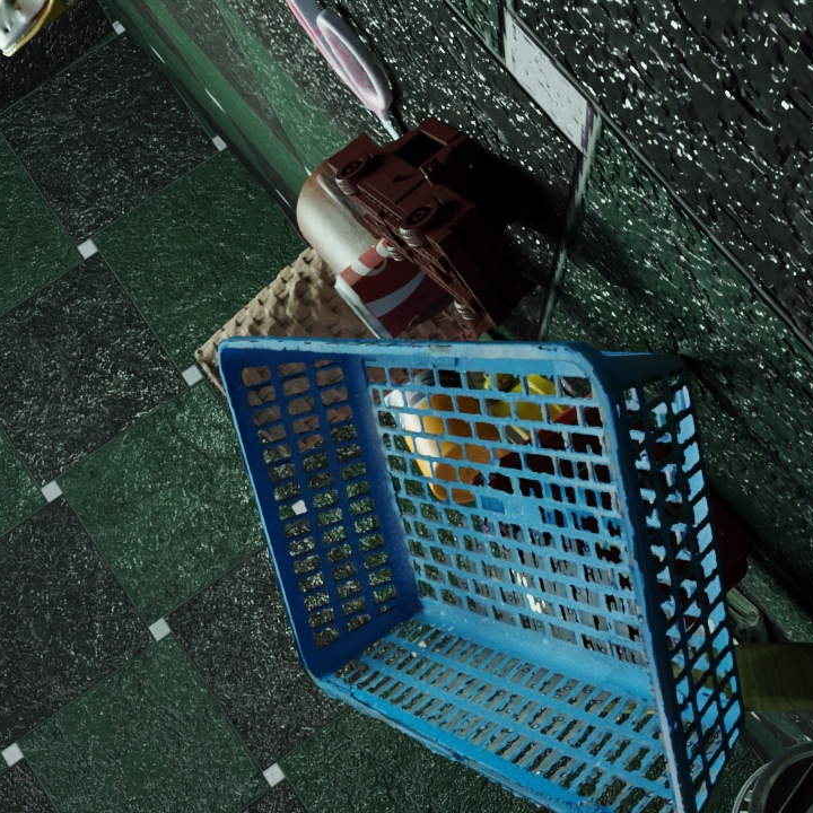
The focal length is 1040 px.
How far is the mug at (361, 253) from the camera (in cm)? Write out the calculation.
Opposite edges: (304, 183), (428, 319)
Real size ~ 12.9 cm
Apparent size = sqrt((428 - 304)**2 + (319 - 183)**2) = 184 px
Distance = focal length * real size / apparent size = 1040 * 12.9 / 184 = 72.9 cm
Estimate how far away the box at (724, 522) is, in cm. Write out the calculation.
Opposite edges: (500, 458), (748, 567)
Real size ~ 18.5 cm
Apparent size = sqrt((748 - 500)**2 + (567 - 458)**2) = 271 px
Distance = focal length * real size / apparent size = 1040 * 18.5 / 271 = 71.0 cm
